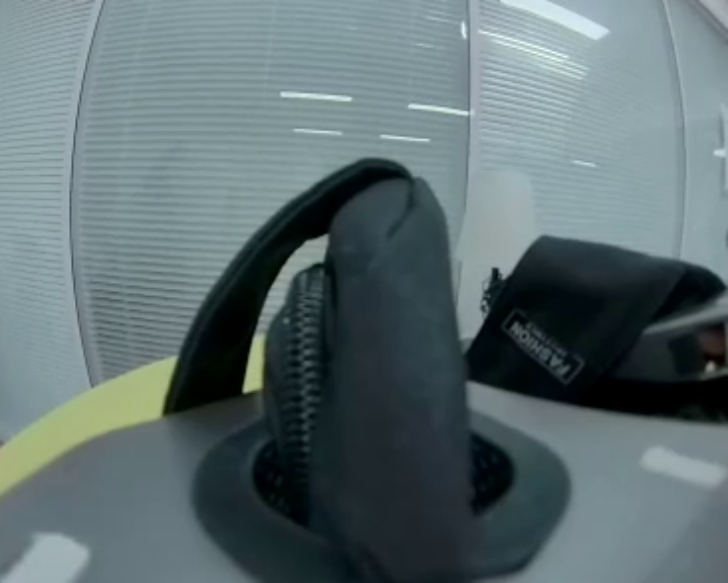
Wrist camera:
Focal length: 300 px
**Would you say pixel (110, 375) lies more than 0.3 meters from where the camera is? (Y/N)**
Y.

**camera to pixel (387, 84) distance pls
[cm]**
~62.3 centimeters.

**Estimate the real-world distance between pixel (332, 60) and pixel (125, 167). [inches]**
~23.5 inches.

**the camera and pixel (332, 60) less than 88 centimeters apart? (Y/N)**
Y.

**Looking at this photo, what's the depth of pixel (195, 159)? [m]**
~0.615 meters.

